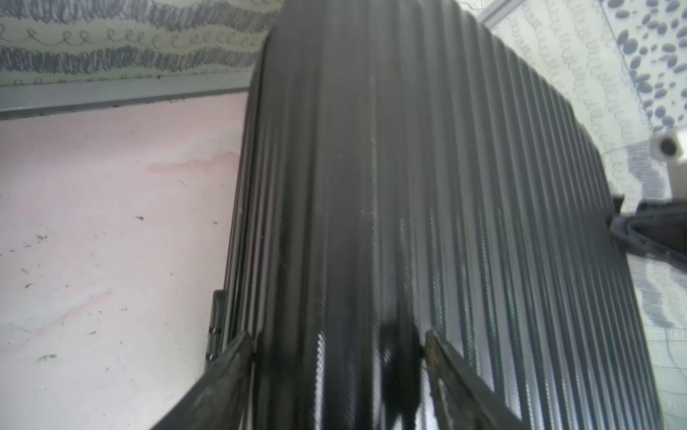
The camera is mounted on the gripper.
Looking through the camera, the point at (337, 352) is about 3.0 inches away.
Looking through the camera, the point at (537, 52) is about 19.8 inches away.
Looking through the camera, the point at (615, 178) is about 20.5 inches away.
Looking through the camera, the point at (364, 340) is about 3.1 inches away.
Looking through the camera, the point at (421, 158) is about 4.6 inches away.
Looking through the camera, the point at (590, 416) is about 5.9 inches away.
